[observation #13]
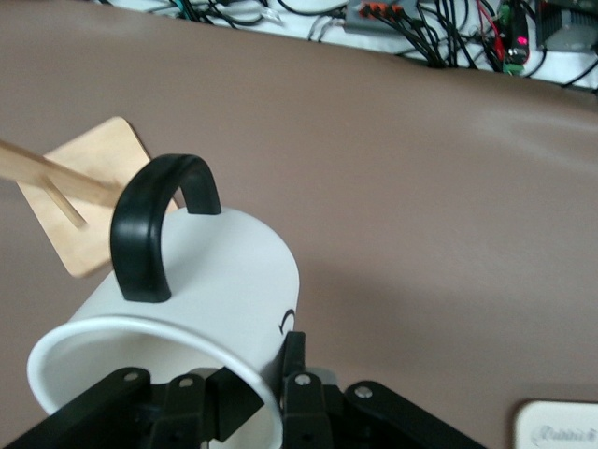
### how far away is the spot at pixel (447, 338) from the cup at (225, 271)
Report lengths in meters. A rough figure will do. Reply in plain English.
I'd say 0.44 m.

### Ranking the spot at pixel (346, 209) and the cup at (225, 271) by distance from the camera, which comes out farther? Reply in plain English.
The spot at pixel (346, 209), by depth.

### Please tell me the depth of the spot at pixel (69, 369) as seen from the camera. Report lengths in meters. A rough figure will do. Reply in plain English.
The spot at pixel (69, 369) sits about 0.14 m away.

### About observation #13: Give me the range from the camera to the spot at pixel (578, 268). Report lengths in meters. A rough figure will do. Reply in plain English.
0.51 m or so.

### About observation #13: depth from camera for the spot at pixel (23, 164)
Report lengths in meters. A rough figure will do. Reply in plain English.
I'd estimate 0.32 m.

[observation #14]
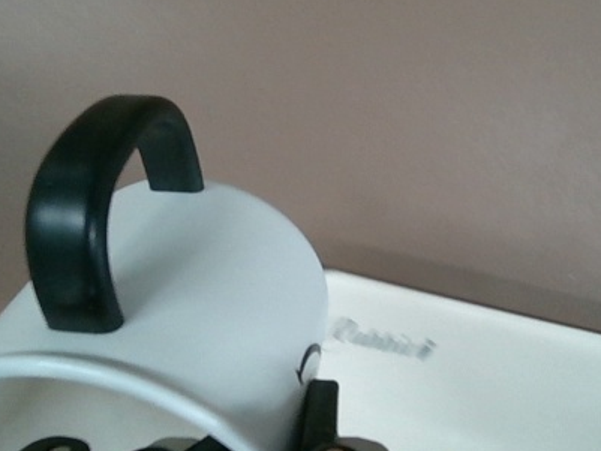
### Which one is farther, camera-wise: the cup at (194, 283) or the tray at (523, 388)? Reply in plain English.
Probably the tray.

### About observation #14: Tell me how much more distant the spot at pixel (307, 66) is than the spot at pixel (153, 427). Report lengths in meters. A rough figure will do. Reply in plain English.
0.21 m, approximately.

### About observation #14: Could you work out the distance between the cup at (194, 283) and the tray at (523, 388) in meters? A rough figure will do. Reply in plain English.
That's roughly 0.37 m.

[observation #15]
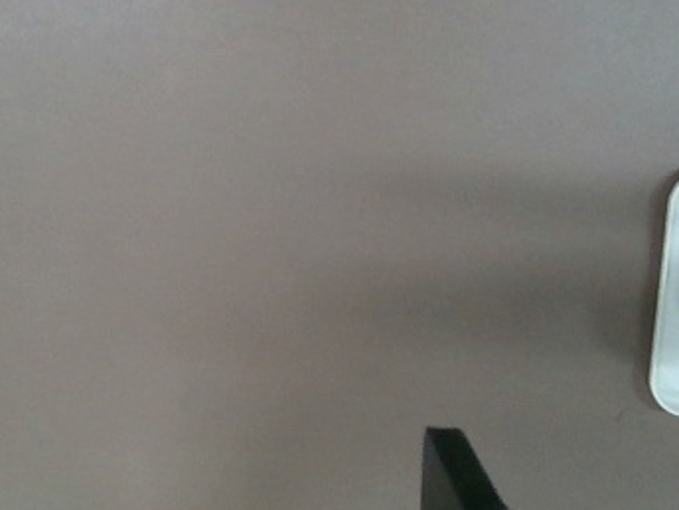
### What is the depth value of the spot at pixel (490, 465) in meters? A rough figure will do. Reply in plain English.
Roughly 0.73 m.

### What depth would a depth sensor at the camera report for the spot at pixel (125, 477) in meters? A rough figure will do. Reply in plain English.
Looks like 0.71 m.

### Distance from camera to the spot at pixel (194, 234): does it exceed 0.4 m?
yes

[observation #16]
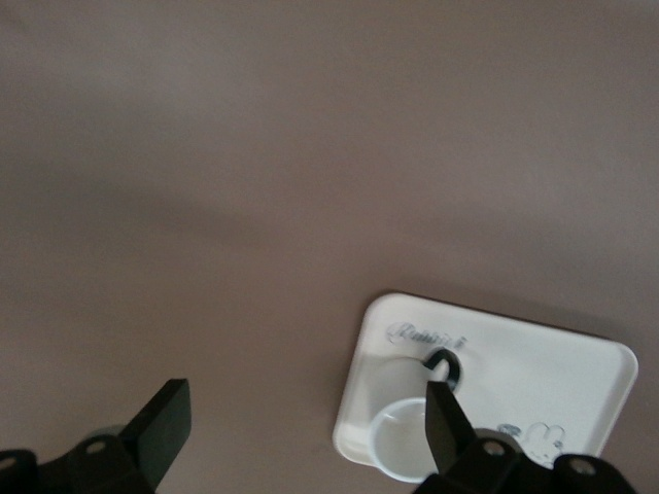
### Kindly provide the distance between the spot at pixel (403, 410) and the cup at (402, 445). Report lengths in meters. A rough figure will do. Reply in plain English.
I get 0.03 m.

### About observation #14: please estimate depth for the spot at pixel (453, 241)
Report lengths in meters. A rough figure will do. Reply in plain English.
Its depth is about 0.41 m.

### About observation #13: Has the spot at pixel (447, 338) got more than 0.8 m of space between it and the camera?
no

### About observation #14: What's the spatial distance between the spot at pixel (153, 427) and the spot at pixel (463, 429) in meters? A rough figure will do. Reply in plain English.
It's about 0.32 m.

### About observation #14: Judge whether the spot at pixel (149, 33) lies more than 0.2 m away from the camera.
yes

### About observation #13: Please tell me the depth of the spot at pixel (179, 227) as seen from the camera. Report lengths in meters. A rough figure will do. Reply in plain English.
Close to 0.15 m.

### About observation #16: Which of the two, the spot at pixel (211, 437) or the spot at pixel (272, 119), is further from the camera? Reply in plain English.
The spot at pixel (211, 437), by depth.

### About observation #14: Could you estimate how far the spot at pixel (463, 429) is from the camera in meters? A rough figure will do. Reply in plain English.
Depth: 0.44 m.

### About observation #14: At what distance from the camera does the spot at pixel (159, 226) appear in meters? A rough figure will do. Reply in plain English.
Approximately 0.15 m.

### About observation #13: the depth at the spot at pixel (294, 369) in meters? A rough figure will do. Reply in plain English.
Approximately 0.13 m.

